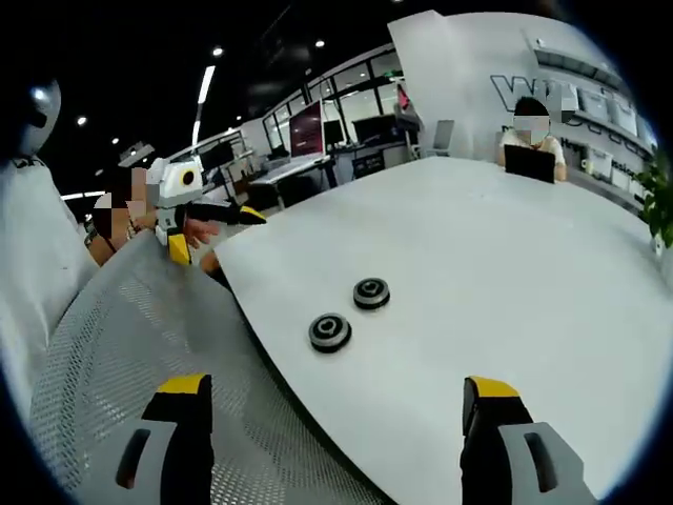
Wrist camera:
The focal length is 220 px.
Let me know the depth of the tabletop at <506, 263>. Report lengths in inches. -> Around 10 inches.
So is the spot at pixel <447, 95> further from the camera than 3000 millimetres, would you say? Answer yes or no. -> No.
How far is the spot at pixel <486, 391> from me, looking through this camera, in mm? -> It's about 73 millimetres away.
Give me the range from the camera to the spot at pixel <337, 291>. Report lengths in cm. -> It's about 29 centimetres away.
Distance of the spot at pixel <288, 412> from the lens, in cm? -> It's roughly 18 centimetres from the lens.
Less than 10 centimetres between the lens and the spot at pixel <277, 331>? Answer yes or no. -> No.
